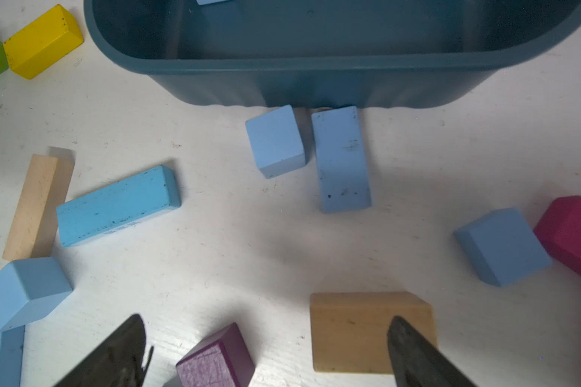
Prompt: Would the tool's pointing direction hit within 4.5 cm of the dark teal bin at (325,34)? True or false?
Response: False.

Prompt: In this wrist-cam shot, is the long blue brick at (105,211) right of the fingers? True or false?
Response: False.

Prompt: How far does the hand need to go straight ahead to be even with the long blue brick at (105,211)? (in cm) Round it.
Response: Roughly 9 cm.

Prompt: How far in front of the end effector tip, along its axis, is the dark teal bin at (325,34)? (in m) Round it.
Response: Roughly 0.15 m.

